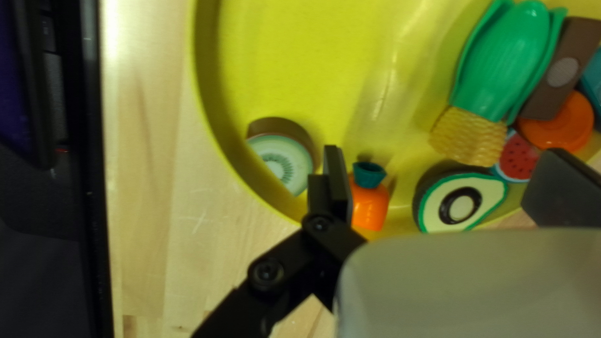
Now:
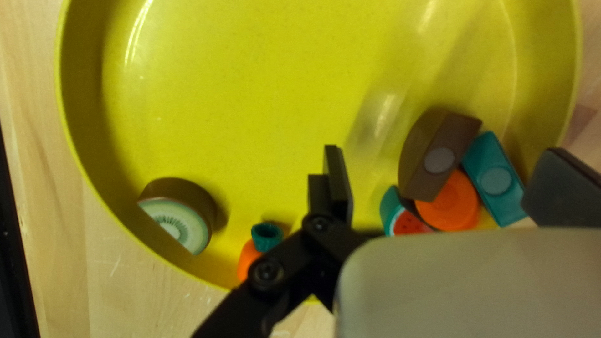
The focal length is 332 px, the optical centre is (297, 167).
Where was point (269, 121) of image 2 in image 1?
[379, 48]
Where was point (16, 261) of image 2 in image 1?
[97, 222]
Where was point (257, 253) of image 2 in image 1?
[361, 190]
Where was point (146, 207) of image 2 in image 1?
[254, 144]
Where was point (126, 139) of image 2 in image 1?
[232, 75]
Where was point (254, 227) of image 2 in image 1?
[355, 165]
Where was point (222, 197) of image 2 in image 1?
[320, 136]
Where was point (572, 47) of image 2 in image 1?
out of view
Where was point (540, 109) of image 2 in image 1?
out of view
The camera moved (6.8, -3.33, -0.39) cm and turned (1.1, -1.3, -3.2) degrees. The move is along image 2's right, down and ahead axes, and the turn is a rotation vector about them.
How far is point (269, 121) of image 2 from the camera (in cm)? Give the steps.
In image 1: (379, 48)
Lens distortion: small
With the camera's turn undone = (379, 48) rotated by (-1.1, 1.3, 3.2) degrees = (393, 59)
Parallax in x = 393 - 269 = 124 px
Pixels from centre = 393 - 297 = 96 px
Depth = (focal length * move right - pixels from centre * move ahead) / parallax = (332 * 6.8 - 96 * (-0.39)) / 124 = (2257.6 - (-37.44)) / 124 = 2295.04 / 124 = 18.5 cm
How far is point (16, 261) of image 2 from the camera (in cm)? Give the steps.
In image 1: (97, 222)
Lens distortion: small
With the camera's turn undone = (97, 222) rotated by (-1.1, 1.3, 3.2) degrees = (104, 217)
Parallax in x = 104 - 16 = 88 px
Pixels from centre = 104 - 297 = -193 px
Depth = (focal length * move right - pixels from centre * move ahead) / parallax = (332 * 6.8 - (-193) * (-0.39)) / 88 = (2257.6 - 75.27) / 88 = 2182.33 / 88 = 24.8 cm
